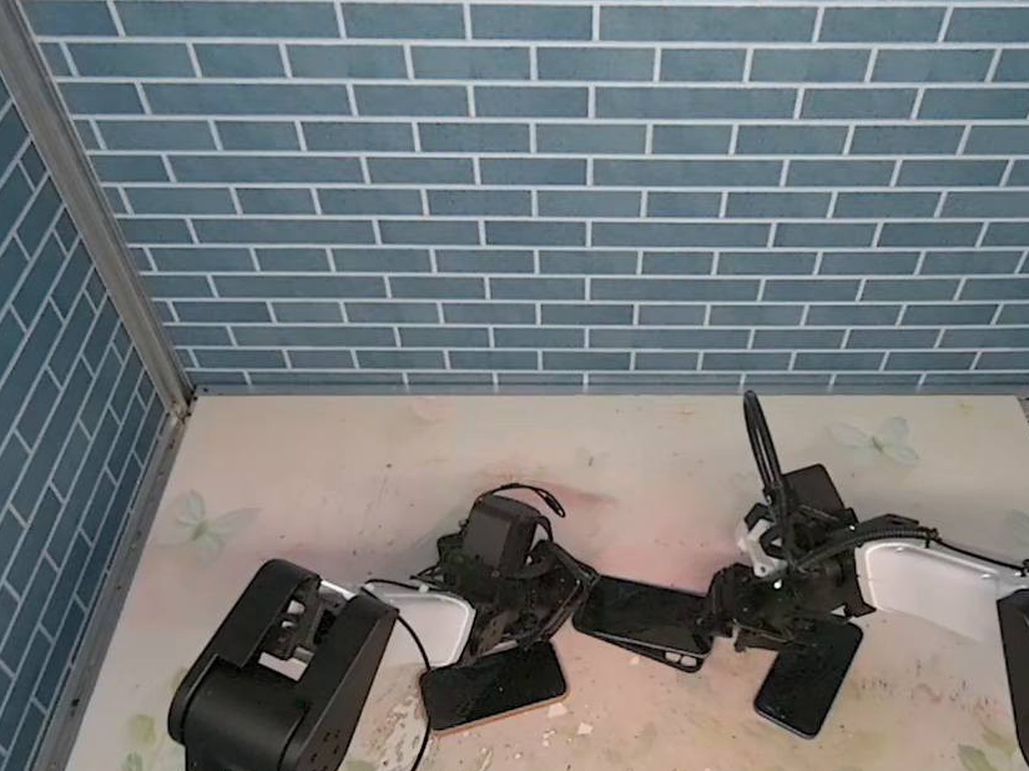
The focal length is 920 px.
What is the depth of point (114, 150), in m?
0.99
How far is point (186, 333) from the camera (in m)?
1.20
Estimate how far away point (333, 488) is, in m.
1.13
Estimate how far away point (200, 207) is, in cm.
105.0
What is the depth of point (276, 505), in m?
1.11
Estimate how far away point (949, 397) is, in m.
1.27
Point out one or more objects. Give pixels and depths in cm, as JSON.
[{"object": "blue-edged black phone", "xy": [796, 695], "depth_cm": 96.7}]
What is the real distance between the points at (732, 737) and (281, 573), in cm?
52.6
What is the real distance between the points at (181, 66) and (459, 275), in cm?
36.6
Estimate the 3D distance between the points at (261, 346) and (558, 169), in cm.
47.2
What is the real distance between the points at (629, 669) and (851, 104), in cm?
63.7
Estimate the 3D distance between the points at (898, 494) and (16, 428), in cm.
99.7
